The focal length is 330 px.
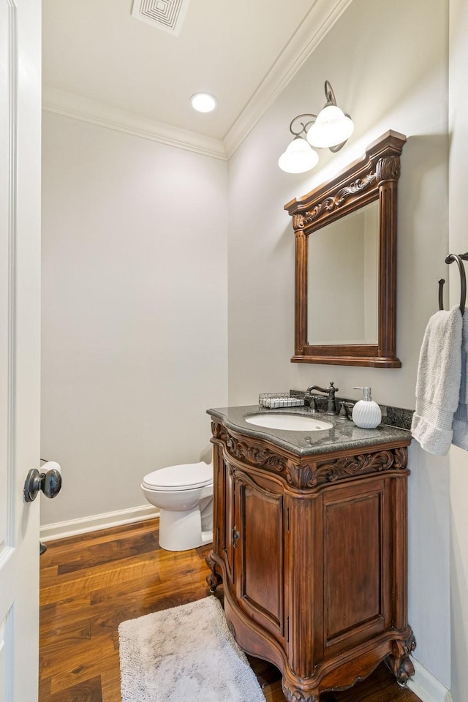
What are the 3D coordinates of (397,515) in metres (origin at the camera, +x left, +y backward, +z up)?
(-0.60, -1.21, -0.61)

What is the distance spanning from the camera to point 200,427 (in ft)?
8.65

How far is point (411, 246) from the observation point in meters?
1.26

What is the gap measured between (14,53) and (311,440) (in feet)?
3.88

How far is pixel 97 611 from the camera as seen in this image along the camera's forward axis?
5.09 ft

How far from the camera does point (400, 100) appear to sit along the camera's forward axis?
4.25 feet

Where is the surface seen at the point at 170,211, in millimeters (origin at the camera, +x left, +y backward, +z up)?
(496, -2549, 1080)

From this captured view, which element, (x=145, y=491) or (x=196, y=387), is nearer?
(x=145, y=491)

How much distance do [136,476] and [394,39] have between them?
109 inches

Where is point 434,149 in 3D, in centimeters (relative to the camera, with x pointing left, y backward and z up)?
(-71, -117, 72)

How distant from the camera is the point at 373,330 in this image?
4.57 ft

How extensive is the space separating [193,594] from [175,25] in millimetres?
2966

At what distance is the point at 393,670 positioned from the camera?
119cm

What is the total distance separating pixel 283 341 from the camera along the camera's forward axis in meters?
2.04

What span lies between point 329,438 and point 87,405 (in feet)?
5.78

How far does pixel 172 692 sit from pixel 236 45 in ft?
9.96

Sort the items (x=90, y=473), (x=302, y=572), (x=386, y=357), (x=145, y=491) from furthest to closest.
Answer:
(x=90, y=473), (x=145, y=491), (x=386, y=357), (x=302, y=572)

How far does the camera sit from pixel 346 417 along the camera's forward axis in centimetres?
148

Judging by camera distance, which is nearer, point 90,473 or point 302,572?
point 302,572

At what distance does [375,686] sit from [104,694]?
971 millimetres

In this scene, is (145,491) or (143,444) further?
(143,444)

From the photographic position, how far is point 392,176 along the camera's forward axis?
1.29 meters

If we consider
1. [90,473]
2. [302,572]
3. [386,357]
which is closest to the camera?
[302,572]
